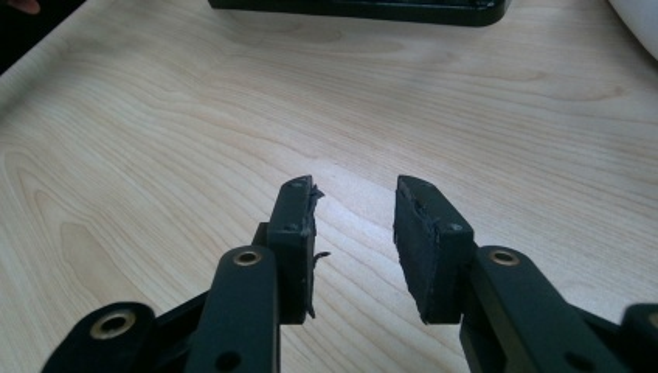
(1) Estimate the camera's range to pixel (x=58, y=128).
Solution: 31.1 cm
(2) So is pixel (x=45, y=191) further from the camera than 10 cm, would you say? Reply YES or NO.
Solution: YES
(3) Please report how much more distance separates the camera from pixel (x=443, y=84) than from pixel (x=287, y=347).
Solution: 4.3 cm
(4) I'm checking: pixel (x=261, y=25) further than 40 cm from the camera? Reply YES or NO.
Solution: NO
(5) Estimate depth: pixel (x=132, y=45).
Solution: 34.3 cm
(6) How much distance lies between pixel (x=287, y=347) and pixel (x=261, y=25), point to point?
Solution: 24.9 cm
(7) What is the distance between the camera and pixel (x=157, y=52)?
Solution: 31.9 cm
